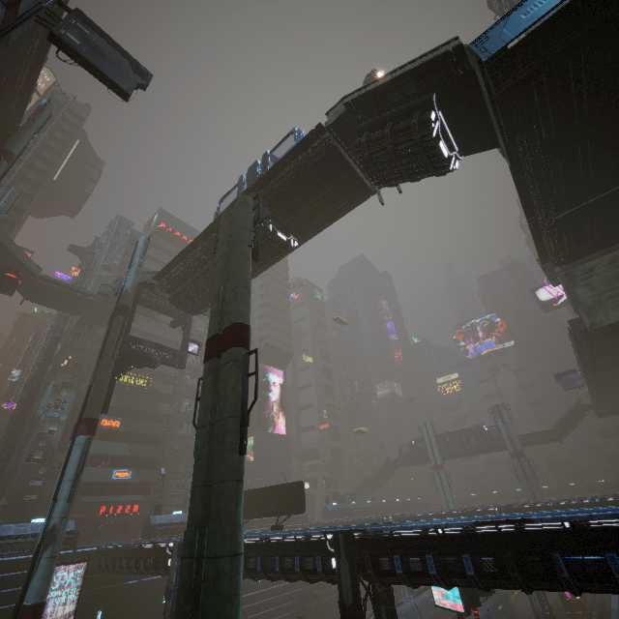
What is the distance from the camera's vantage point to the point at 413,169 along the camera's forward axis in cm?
1518

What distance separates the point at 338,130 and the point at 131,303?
20.8 metres

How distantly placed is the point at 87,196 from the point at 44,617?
203 feet

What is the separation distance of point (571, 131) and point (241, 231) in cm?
1573

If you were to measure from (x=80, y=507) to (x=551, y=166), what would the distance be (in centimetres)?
5453

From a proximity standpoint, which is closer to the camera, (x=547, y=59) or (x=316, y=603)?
(x=547, y=59)

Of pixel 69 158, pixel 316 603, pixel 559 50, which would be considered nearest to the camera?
pixel 559 50

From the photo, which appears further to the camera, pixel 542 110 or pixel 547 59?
pixel 542 110

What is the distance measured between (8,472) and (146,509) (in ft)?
53.7

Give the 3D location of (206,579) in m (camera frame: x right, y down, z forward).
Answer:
(-2.70, 7.09, 8.12)

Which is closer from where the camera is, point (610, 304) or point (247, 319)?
point (247, 319)

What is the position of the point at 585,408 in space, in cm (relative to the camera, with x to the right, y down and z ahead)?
(4651, 1670, 5212)

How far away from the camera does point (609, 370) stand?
110 ft

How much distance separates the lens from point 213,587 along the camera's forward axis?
7.88m

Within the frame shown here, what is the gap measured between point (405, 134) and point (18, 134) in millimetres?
29622

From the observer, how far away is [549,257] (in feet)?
72.5

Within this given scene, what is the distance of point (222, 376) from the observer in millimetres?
11211

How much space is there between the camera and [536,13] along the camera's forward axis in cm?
1027

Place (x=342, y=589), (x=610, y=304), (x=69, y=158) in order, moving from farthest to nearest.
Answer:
1. (x=69, y=158)
2. (x=610, y=304)
3. (x=342, y=589)

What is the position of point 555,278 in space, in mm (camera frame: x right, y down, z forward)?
(17832, -2277, 22422)

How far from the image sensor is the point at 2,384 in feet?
221

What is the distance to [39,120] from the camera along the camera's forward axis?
85.7ft

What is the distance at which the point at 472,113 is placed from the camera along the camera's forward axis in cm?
1351
